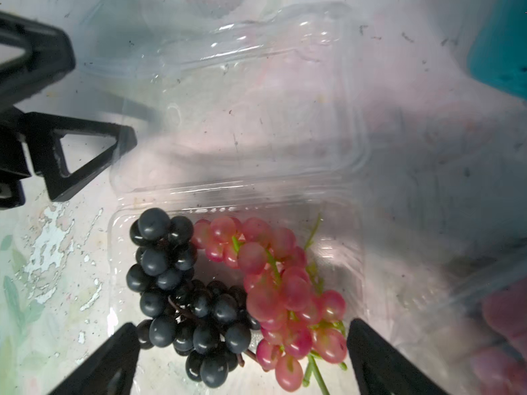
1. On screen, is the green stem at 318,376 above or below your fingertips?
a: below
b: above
a
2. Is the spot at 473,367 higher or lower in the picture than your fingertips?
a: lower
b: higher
a
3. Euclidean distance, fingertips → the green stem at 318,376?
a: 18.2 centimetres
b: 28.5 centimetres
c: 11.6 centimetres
c
